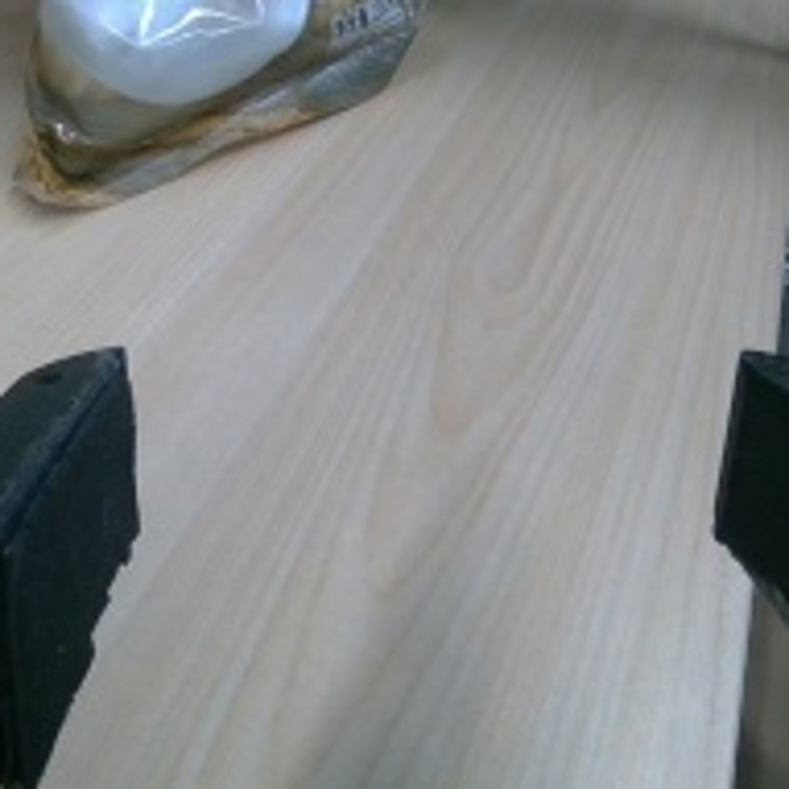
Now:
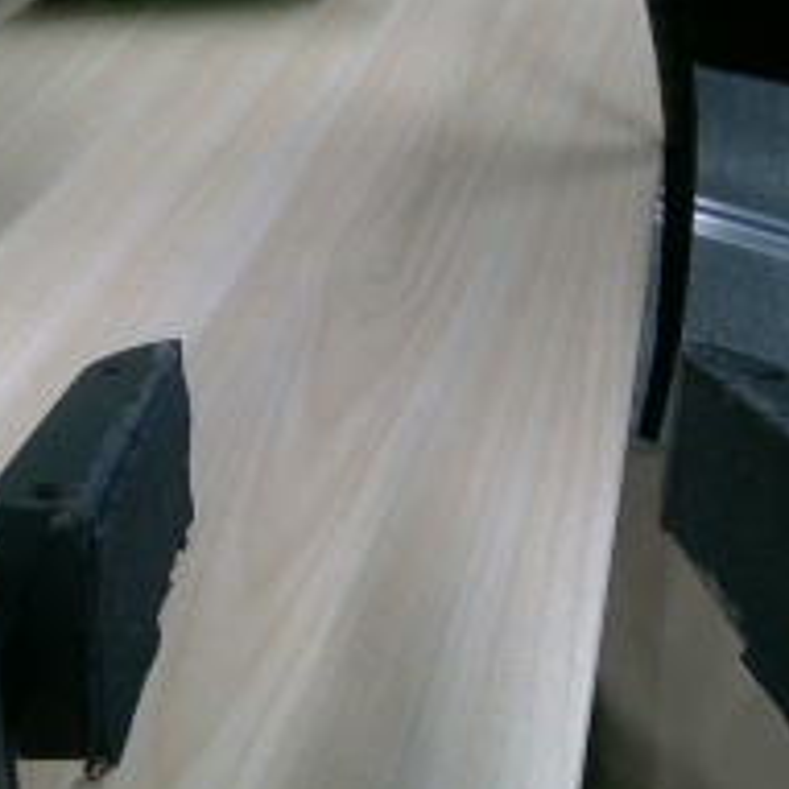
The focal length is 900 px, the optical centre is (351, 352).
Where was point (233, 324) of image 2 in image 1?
[353, 320]
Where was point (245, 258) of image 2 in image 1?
[366, 253]
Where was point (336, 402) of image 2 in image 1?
[461, 409]
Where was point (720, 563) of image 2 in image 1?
on the gripper
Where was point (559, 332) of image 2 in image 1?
[691, 356]
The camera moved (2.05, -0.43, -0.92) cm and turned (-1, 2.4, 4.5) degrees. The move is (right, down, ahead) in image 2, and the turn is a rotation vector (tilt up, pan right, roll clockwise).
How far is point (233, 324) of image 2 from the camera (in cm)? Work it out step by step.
Same point in image 1: (353, 320)
Lens distortion: small
With the camera's turn undone = (353, 320) rotated by (1, -2.4, -4.5) degrees = (312, 306)
Shift in x = 312 - 233 = 79 px
Pixels from centre = 312 - 351 = -39 px
Depth = (focal length * move right - pixels from centre * move ahead) / shift = (900 * 2.05 - (-39) * (-0.92)) / 79 = (1845 - 35.88) / 79 = 1809.12 / 79 = 22.9 cm
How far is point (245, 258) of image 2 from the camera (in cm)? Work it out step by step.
Same point in image 1: (366, 253)
Lens distortion: small
With the camera's turn undone = (366, 253) rotated by (1, -2.4, -4.5) degrees = (320, 238)
Shift in x = 320 - 245 = 75 px
Pixels from centre = 320 - 351 = -31 px
Depth = (focal length * move right - pixels from centre * move ahead) / shift = (900 * 2.05 - (-31) * (-0.92)) / 75 = (1845 - 28.52) / 75 = 1816.48 / 75 = 24.2 cm
